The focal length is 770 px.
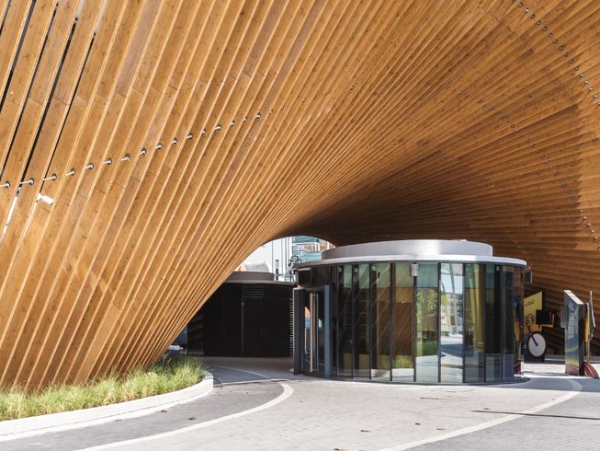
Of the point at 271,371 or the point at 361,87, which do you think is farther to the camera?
the point at 271,371

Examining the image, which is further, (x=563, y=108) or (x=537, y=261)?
(x=537, y=261)

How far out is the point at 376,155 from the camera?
1827cm

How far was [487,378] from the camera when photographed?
15281 mm

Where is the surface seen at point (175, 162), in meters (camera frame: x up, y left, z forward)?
(0.85, 1.68, 10.36)

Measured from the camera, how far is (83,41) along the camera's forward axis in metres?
8.01

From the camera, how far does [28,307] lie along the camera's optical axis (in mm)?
9000

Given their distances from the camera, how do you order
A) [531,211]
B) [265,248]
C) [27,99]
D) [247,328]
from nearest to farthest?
[27,99] → [531,211] → [247,328] → [265,248]

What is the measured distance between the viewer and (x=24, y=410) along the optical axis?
877 centimetres

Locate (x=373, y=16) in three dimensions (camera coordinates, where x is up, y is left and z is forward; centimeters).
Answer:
(313, -110, 1157)

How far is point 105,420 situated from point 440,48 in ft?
29.7

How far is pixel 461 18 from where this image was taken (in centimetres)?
1380

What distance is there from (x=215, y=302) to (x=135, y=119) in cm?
1853

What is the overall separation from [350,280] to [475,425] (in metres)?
6.83

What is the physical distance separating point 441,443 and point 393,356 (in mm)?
7201

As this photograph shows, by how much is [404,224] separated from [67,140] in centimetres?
1815

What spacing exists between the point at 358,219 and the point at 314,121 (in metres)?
13.4

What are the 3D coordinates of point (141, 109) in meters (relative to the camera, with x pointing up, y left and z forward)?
(1.40, 1.92, 9.34)

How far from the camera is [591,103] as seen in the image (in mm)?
16580

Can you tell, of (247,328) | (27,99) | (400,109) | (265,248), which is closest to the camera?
(27,99)

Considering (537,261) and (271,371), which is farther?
(537,261)

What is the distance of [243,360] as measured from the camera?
23.9m

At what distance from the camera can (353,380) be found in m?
15.6
